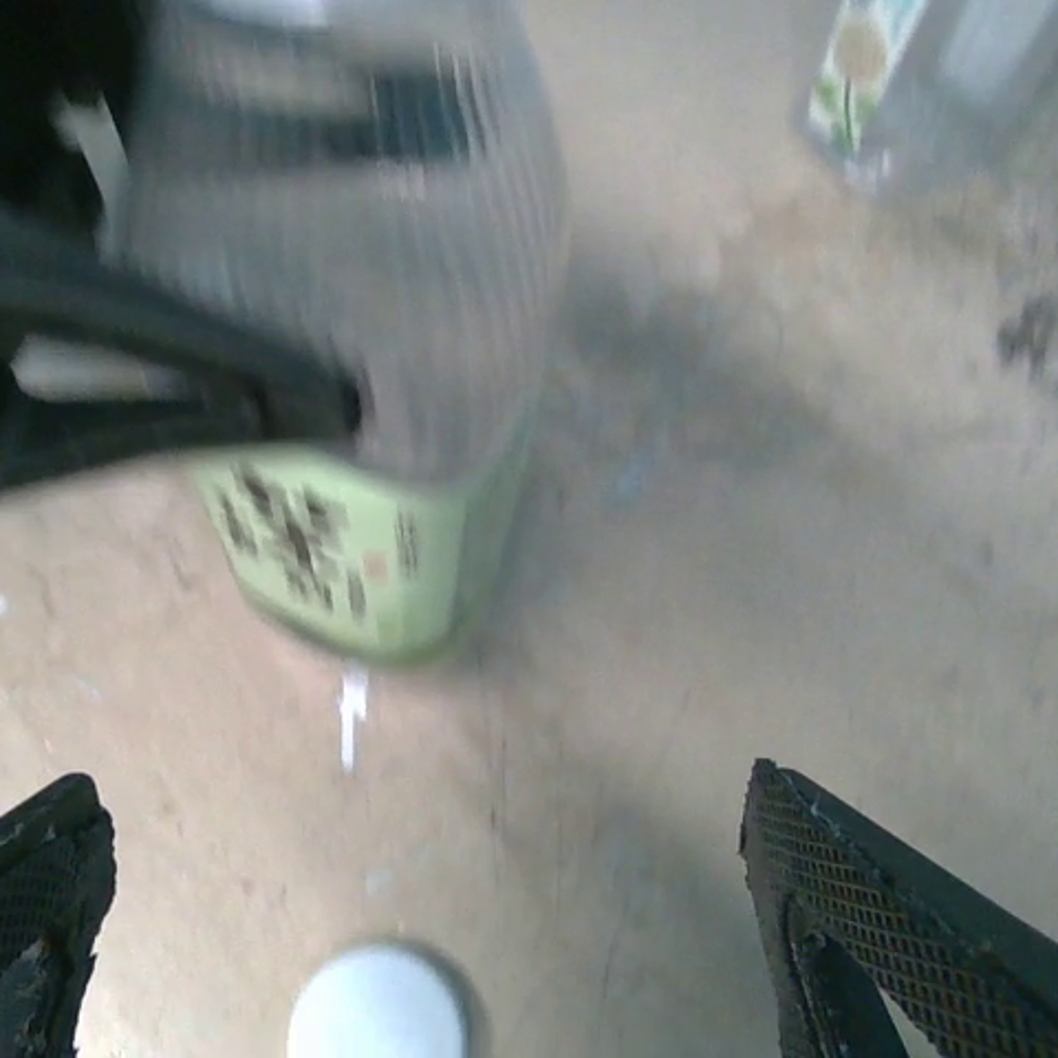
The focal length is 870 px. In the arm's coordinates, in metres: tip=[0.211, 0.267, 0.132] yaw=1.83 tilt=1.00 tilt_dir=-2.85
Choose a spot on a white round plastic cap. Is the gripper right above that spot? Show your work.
White round plastic cap: at (380, 1001)
Going straight down, the gripper lands at: (458, 921)
Gap right in the image ≈ -0.018 m
Gap up in the image ≈ -0.017 m
Image right, in the arm's axes = (cos(yaw), sin(yaw)) = (cos(1.83), sin(1.83)) = (-0.256, 0.967)
Image up, in the arm's axes = (-sin(yaw), cos(yaw)) = (-0.967, -0.256)
Move = gap right * image right + gap up * image up = -0.018 * (-0.256, 0.967) + (-0.017) * (-0.967, -0.256) = (0.021, -0.013) m
Goal = tip + move = (0.211, 0.267) + (0.021, -0.013) = (0.232, 0.254) m
Distance to move = sqrt(0.021^2 + (-0.013)^2) = 0.025 m
Lined up (within 0.02 m)? 0.025 >= 0.02, so no
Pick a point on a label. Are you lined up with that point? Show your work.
Label: at (845, 78)
Going straight down, the gripper lands at: (458, 921)
Gap right in the image ≈ 0.136 m
Gap up in the image ≈ 0.253 m
Image right, in the arm's axes = (cos(yaw), sin(yaw)) = (cos(1.83), sin(1.83)) = (-0.256, 0.967)
Image up, in the arm's axes = (-sin(yaw), cos(yaw)) = (-0.967, -0.256)
Move = gap right * image right + gap up * image up = 0.136 * (-0.256, 0.967) + 0.253 * (-0.967, -0.256) = (-0.279, 0.067) m
Goal = tip + move = (0.211, 0.267) + (-0.279, 0.067) = (-0.068, 0.334) m
Distance to move = sqrt((-0.279)^2 + 0.067^2) = 0.287 m
Lined up (within 0.02 m)? 0.287 >= 0.02, so no
